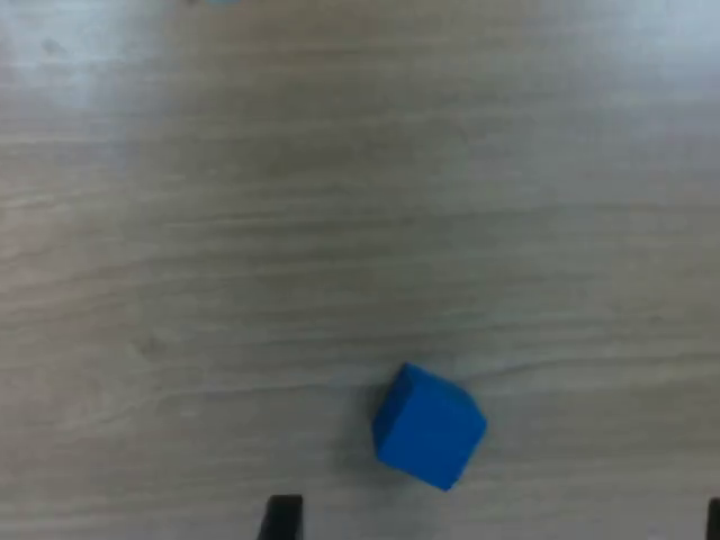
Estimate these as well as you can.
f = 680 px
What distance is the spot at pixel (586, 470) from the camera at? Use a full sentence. In this image, the depth of the spot at pixel (586, 470) is roughly 9.2 inches.
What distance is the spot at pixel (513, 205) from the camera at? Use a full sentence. The estimated depth of the spot at pixel (513, 205) from the camera is 8.7 inches.
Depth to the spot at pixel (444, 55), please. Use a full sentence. The spot at pixel (444, 55) sits 8.4 inches from the camera.
